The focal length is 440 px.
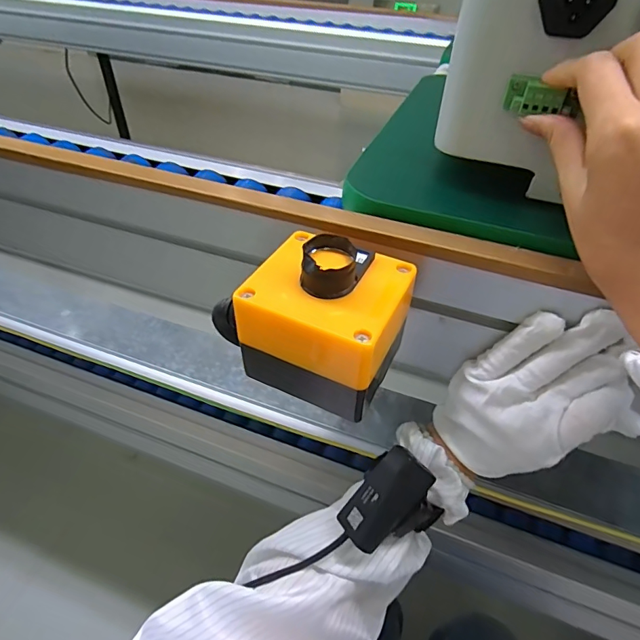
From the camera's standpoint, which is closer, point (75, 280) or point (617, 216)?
point (617, 216)

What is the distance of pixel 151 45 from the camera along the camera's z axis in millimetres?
1265

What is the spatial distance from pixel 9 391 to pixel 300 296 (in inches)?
41.18

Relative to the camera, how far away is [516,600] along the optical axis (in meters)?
0.629

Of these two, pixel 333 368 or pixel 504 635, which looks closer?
pixel 333 368

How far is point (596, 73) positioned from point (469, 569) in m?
0.675

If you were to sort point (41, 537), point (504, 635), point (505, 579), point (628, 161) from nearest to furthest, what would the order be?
point (628, 161) < point (504, 635) < point (505, 579) < point (41, 537)

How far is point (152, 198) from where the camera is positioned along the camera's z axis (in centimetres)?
134.6

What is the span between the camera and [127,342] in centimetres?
75.4

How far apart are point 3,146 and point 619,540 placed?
2.399 feet

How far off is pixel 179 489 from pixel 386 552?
0.824 metres

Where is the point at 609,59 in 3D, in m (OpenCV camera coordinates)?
(0.128, -0.115, 0.196)

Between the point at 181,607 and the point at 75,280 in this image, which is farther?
the point at 75,280

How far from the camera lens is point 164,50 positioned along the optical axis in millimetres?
1307

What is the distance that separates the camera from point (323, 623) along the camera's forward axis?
0.303 m

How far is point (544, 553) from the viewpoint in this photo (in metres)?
0.609

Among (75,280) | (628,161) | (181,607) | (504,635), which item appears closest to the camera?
(628,161)

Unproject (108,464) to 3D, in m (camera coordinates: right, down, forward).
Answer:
(-0.476, 0.324, 0.997)

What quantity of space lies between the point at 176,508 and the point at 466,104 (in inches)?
39.81

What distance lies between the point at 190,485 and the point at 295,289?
92.9 centimetres

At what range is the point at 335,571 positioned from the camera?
310mm

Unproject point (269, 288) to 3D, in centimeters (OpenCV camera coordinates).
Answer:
(-2.6, -1.7, 23.3)

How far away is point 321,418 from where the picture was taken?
2.129 feet
